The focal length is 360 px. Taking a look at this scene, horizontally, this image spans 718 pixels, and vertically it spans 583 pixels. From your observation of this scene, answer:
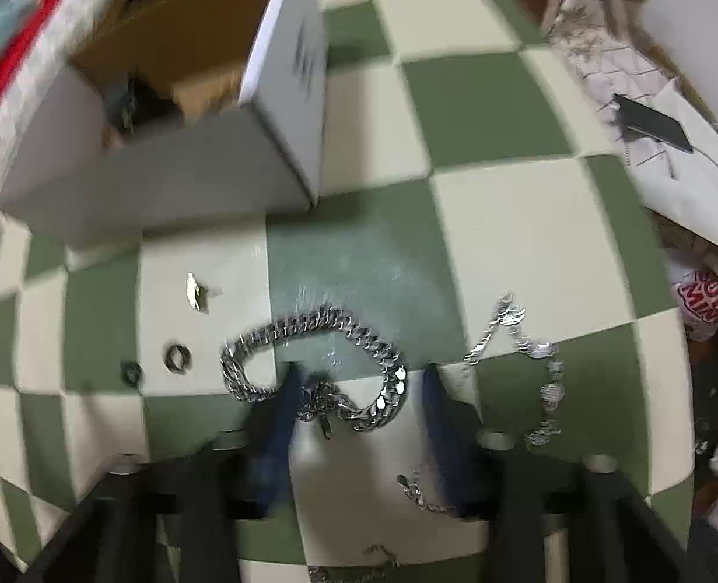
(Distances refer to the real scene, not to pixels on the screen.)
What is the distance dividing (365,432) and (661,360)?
13.0 cm

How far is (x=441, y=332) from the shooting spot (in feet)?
0.435

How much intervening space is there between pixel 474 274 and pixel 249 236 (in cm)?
9.8

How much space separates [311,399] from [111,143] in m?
0.224

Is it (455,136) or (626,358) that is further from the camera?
(455,136)

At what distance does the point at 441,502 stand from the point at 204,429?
0.336ft

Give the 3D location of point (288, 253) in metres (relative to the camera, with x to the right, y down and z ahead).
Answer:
(-0.030, -0.016, 0.151)

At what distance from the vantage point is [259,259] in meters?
0.152

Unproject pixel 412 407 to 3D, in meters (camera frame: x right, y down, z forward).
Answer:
(0.020, 0.043, 0.128)

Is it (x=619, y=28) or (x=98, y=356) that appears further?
(x=619, y=28)

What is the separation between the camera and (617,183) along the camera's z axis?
132 millimetres

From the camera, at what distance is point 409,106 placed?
0.159 metres

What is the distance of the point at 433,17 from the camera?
0.175 m

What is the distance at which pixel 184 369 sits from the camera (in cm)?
14.7

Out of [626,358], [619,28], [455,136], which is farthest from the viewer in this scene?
[619,28]

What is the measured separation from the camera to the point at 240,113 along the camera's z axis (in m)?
0.091

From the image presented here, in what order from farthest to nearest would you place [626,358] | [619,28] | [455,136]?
[619,28], [455,136], [626,358]

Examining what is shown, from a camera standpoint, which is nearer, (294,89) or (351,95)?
(294,89)

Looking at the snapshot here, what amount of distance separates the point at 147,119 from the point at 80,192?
0.053 m

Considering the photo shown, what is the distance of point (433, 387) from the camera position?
4.08 inches

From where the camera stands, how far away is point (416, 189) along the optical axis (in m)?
0.148

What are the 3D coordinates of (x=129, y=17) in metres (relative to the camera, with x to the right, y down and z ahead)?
(-0.137, -0.161, 0.132)

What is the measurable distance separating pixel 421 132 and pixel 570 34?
0.550 metres
